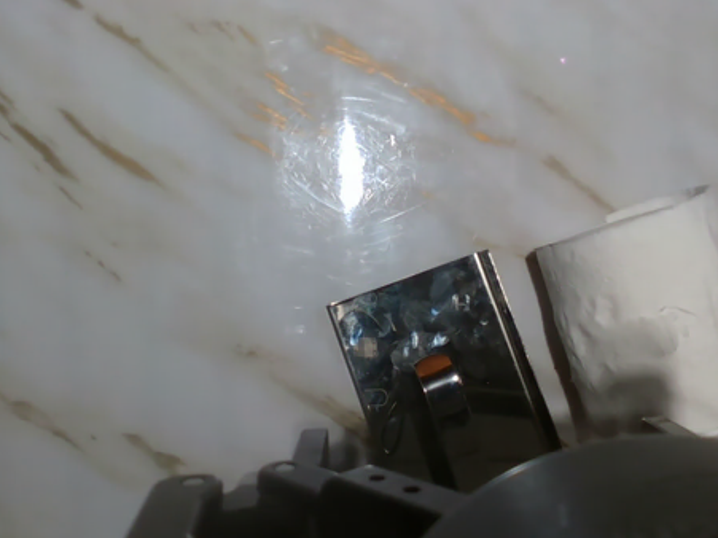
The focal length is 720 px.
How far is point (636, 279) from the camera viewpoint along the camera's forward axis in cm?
34.0

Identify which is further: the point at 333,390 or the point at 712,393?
the point at 333,390

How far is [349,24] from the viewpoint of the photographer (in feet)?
1.402

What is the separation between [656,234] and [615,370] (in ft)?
0.227

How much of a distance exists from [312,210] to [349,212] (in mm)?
22

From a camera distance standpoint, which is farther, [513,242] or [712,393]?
[513,242]

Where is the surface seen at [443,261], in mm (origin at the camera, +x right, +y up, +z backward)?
(50, 4, -427)

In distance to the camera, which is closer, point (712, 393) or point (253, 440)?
point (712, 393)

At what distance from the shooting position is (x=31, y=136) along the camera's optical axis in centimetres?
43.0

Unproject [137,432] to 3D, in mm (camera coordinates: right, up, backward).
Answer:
(-132, -97, -429)

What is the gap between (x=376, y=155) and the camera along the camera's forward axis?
0.427 metres

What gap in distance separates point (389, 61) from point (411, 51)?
0.047 ft

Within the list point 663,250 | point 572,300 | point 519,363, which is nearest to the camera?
point 663,250

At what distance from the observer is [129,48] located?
42.9 cm

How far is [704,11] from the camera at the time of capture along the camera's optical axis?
425 mm

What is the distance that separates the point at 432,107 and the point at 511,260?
0.335 feet

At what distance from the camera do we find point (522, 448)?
0.419 m

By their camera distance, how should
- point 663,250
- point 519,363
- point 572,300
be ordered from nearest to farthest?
point 663,250 < point 572,300 < point 519,363

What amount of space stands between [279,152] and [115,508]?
233mm

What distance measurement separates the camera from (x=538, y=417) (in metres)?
0.420

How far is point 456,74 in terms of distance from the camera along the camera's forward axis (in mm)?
426

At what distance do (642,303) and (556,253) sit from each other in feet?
0.159

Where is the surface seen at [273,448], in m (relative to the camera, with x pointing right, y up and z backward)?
(-0.051, -0.107, -0.428)
